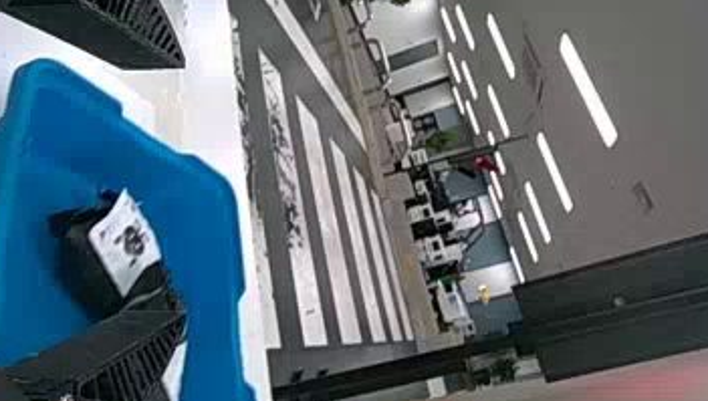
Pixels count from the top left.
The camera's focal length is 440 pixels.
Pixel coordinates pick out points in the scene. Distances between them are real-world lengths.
direct distance the spot at pixel (281,87)–the spot at pixel (577,138):
12 feet
viewer distance to the spot at pixel (281,87):
12 feet
deeper object, the spot at pixel (515,57) vs the spot at pixel (208,192):
The spot at pixel (515,57)
the spot at pixel (416,67) / the spot at pixel (198,325) distance:
33 feet
